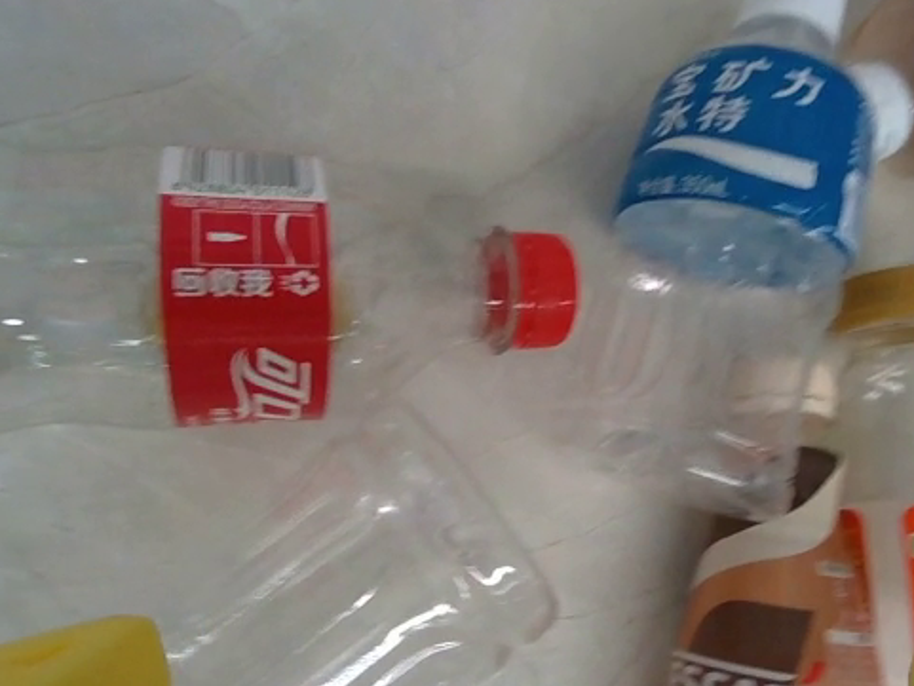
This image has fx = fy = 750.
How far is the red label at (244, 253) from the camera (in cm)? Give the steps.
True size ~ 5.5 cm
Edge pixels: (241, 154), (249, 420)
Apparent size = sqrt((249 - 241)**2 + (420 - 154)**2) = 266 px
Depth = focal length * true size / apparent size = 750 * 5.5 / 266 = 15.5 cm
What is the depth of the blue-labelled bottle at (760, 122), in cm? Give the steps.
True size ~ 5.9 cm
Edge pixels: (666, 82), (870, 170)
Apparent size = sqrt((870 - 666)**2 + (170 - 82)**2) = 222 px
Depth = focal length * true size / apparent size = 750 * 5.9 / 222 = 19.9 cm
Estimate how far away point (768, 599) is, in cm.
19.8
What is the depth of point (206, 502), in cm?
19.2
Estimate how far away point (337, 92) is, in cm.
21.1
